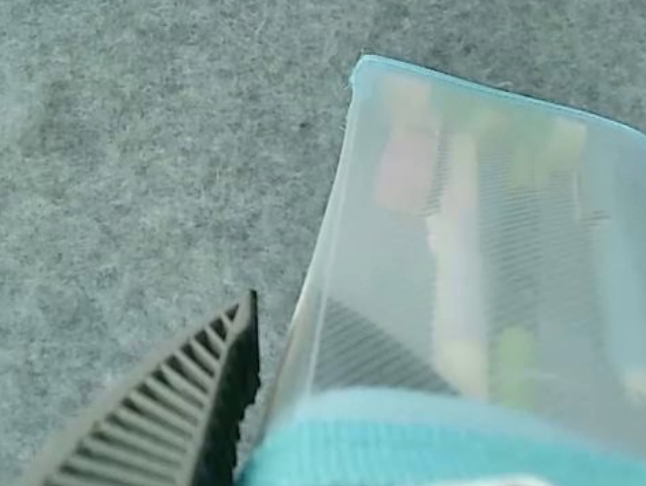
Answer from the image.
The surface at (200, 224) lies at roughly 23 cm from the camera.
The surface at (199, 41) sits 24 cm from the camera.
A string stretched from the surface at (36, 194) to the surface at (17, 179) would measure 1 cm.
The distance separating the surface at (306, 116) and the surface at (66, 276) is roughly 11 cm.
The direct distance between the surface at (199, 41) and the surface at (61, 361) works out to 13 cm.
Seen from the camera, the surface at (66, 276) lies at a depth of 22 cm.
